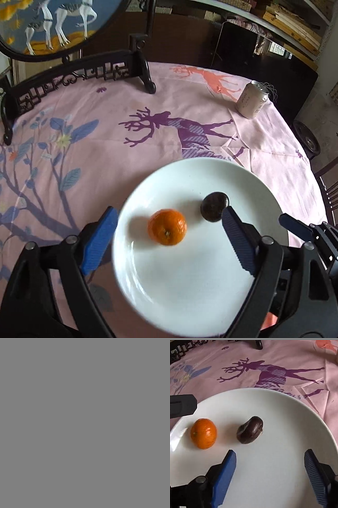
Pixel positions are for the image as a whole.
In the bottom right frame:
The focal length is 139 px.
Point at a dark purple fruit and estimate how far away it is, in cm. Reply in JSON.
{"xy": [250, 430], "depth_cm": 18.1}
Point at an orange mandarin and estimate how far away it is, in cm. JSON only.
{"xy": [204, 433], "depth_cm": 17.4}
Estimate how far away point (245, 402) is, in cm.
22.1
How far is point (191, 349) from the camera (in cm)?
43.4
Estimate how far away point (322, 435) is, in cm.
16.8
